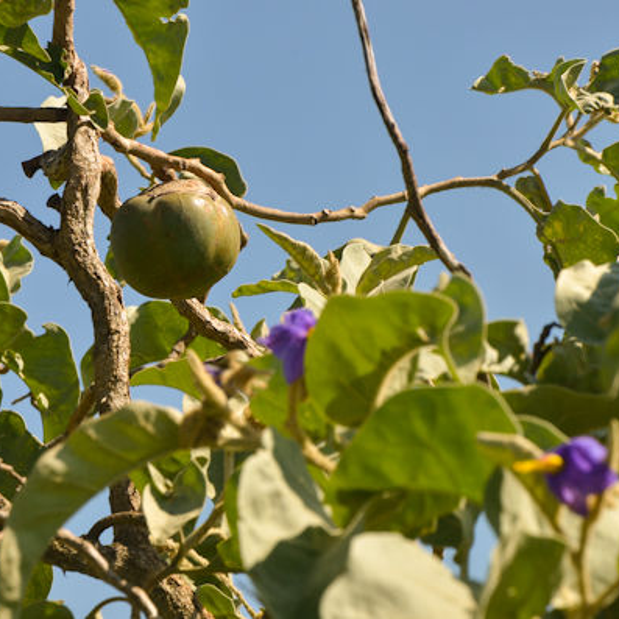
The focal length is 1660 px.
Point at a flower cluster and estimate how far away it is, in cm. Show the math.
Position in the image: (574, 471)
Endpoints: (513, 466), (618, 476)
Size in pixels = √((618 - 513)² + (476 - 466)²) = 105 px
True size ≈ 5.3 cm
Distance = focal length · true size / size in pixels = 1660 · 5.3 / 105 = 83.8 cm
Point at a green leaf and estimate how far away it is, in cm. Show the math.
Position in the image: (426, 442)
Endpoints: (334, 473), (512, 417)
Size in pixels = √((512 - 334)² + (473 - 417)²) = 187 px
True size ≈ 10.2 cm
Distance = focal length · true size / size in pixels = 1660 · 10.2 / 187 = 90.5 cm
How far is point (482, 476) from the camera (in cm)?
90.5
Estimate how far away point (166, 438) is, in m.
0.958
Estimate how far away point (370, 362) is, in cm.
96.4
